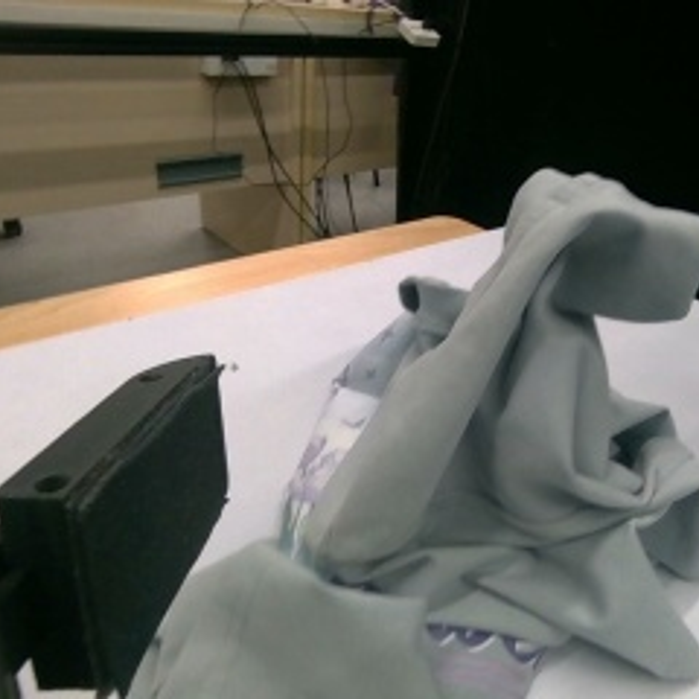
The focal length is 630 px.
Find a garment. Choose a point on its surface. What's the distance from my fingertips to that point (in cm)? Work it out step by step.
Where the fingertips would meet: at (476, 385), depth ~ 11.2 cm
Garment: at (499, 493), depth ~ 23.3 cm
Ahead = object depth - fingertip depth = 23.3 - 11.2 = 12.1 cm
Right of the fingertips ~ 2.0 cm
Down from the fingertips ~ 4.7 cm
Straight-line distance = sqrt(ahead**2 + right**2 + down**2) = sqrt(12.1**2 + 2.0**2 + 4.7**2) = 13.1 cm
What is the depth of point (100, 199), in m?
1.381
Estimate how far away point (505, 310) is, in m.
0.201
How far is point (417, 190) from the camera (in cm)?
146.0
